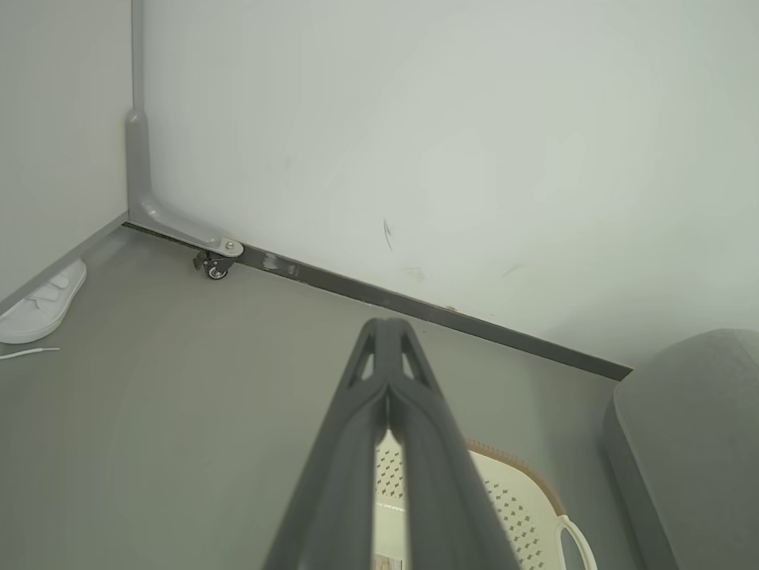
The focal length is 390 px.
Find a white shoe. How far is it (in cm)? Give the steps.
Location: (39, 304)
Endpoints: (0, 342), (85, 280)
Size in the image = sqrt((85 - 0)^2 + (342 - 280)^2) = 105 px
Physical size: about 14.0 cm
Depth = focal length * physical size / size in the image = 390 * 14.0 / 105 = 52.0 cm
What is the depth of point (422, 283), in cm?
77.9
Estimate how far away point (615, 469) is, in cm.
63.8
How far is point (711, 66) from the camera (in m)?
0.514
